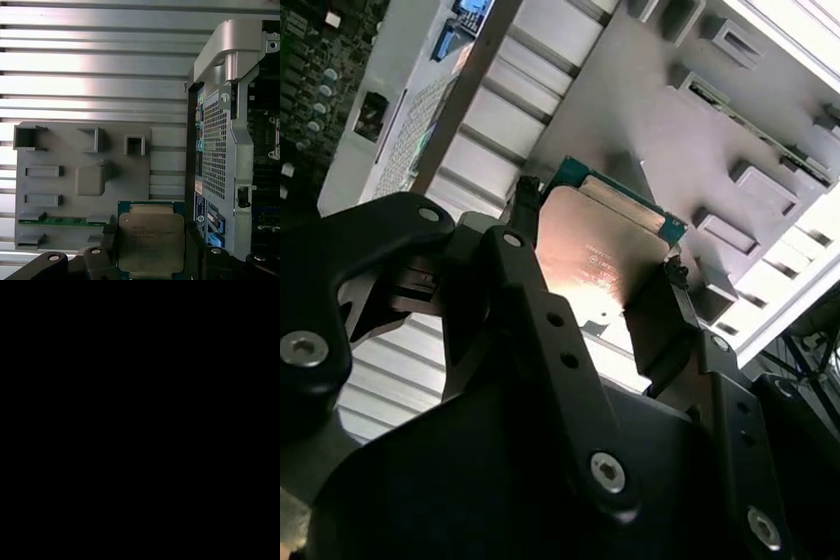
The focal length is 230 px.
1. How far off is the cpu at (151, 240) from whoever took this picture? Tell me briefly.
14.9 cm or so.
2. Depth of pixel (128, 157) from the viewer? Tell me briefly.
Roughly 37.9 cm from the viewpoint.
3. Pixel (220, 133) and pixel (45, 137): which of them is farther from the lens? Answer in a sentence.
That's pixel (45, 137).
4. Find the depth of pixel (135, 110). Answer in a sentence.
It's 38.8 cm away.
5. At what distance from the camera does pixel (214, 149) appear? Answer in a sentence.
It's about 28.2 cm away.
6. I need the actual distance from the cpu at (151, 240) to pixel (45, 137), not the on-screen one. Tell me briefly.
Estimated: 29.0 cm.
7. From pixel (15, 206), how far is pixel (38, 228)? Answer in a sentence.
I'd say 5.2 cm.
